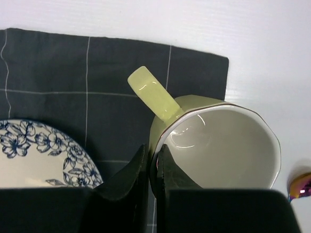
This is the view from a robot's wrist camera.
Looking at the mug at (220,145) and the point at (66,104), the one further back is the point at (66,104).
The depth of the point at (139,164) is 10.3 cm.
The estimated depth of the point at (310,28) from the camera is 26.7 cm.
